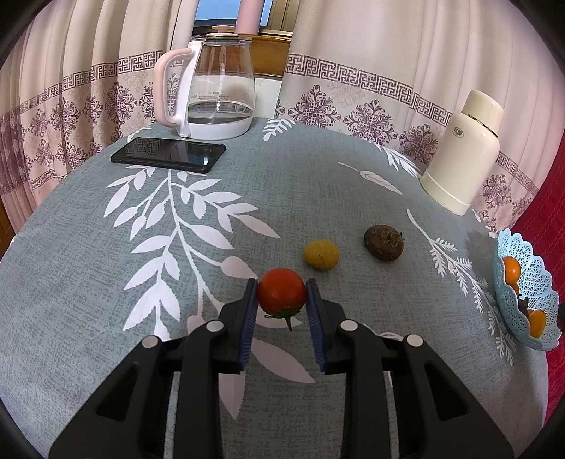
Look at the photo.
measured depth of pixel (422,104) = 43.9 centimetres
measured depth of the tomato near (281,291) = 11.0 centimetres
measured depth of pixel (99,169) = 21.3 centimetres
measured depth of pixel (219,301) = 13.8 centimetres
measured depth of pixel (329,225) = 21.7 centimetres
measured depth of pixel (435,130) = 45.8 centimetres
